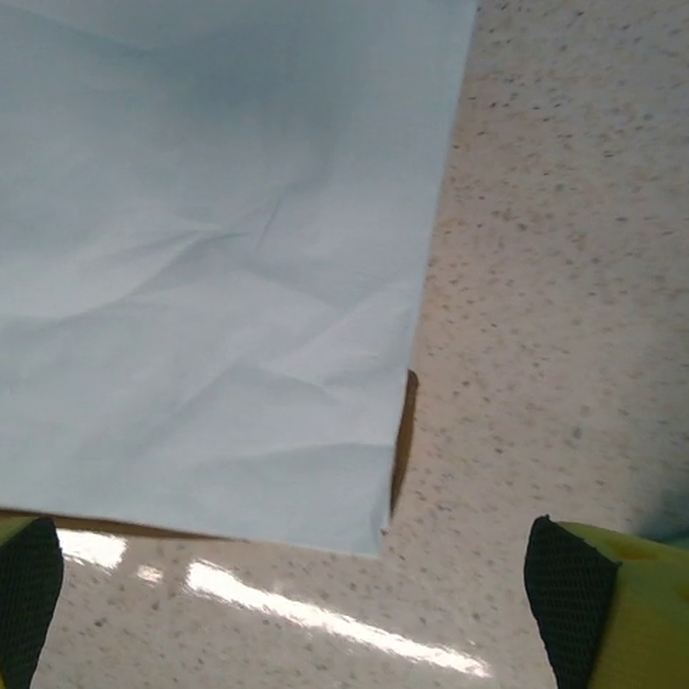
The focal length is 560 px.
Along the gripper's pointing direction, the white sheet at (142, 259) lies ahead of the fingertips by 11.4cm.
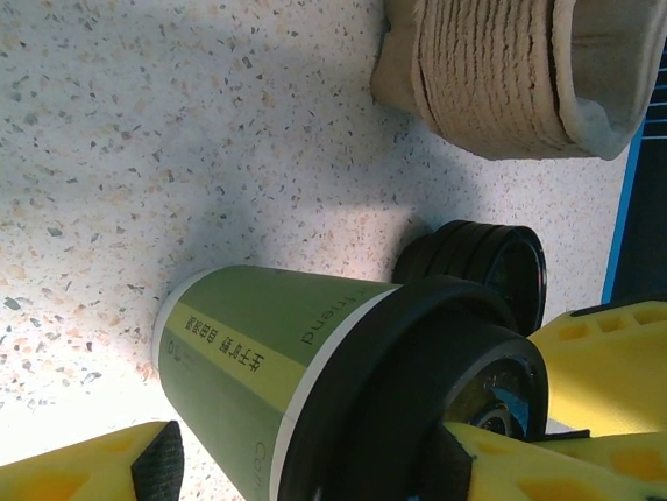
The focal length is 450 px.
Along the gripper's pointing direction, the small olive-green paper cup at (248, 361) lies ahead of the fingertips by 2.7cm.
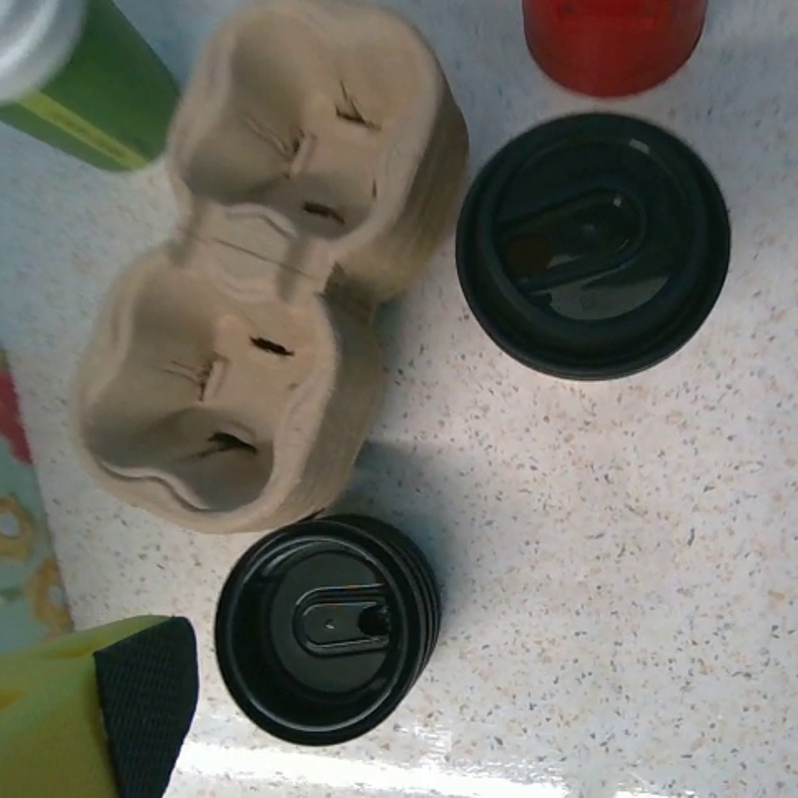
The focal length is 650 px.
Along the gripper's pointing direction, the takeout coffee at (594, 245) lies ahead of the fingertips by 13.4cm.
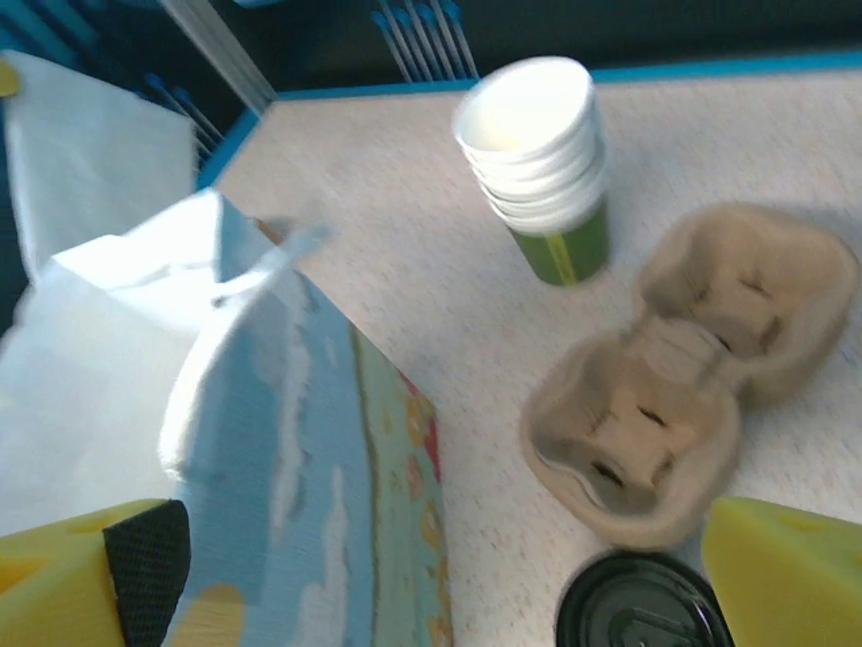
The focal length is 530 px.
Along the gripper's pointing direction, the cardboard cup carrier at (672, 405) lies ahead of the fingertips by 18.8cm.
